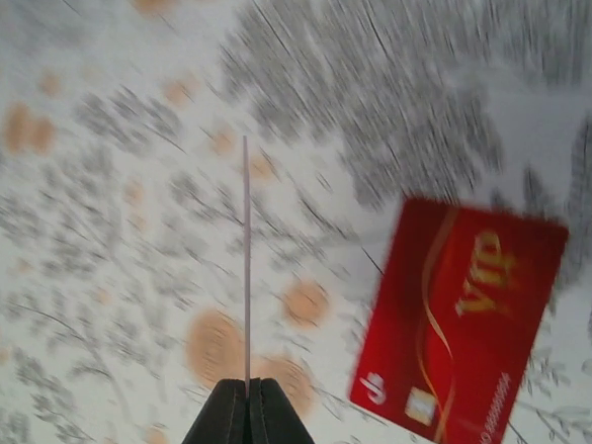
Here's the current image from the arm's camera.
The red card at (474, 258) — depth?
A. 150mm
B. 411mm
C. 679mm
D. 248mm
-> A
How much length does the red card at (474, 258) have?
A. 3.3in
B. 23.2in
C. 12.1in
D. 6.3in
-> A
